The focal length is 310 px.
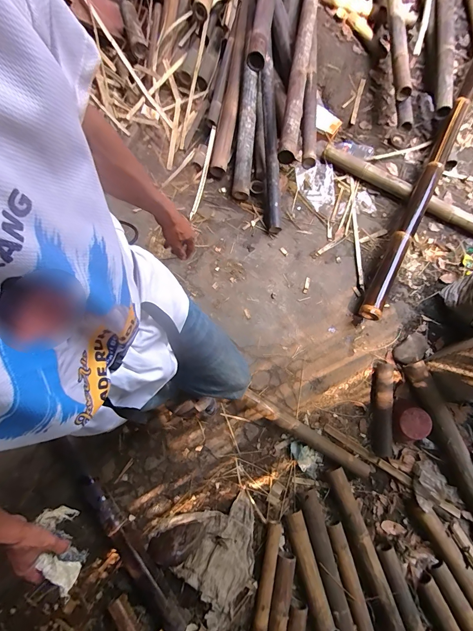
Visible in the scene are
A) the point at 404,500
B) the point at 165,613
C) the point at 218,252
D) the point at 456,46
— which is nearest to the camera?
the point at 165,613

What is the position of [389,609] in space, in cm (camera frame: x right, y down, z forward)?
(58.3, 111.7, 103.9)

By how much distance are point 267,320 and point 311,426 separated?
1.715 ft

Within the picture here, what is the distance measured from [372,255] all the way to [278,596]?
5.096 ft

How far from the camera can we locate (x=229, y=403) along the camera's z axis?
53.37 inches

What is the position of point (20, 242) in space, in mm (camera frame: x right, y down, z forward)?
(-136, -44, 212)

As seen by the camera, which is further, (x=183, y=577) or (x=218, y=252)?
(x=218, y=252)

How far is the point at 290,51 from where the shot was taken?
1750 millimetres

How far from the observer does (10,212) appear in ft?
0.683

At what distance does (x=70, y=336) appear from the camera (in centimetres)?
32.6

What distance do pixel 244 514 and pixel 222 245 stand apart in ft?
4.041

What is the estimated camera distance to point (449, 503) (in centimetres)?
118.3

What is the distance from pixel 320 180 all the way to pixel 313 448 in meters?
1.392

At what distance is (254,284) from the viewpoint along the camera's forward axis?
153.5 cm

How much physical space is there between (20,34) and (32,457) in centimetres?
146.9

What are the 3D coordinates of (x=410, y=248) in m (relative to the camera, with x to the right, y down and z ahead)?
(0.907, -0.333, 1.588)

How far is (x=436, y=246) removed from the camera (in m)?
1.580

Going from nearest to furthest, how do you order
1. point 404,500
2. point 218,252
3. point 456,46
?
1. point 404,500
2. point 218,252
3. point 456,46

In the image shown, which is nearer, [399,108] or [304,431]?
[304,431]

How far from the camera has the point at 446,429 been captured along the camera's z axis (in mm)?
1224

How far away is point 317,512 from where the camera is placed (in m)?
1.191

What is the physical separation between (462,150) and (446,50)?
1.671ft

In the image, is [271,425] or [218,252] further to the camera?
[218,252]
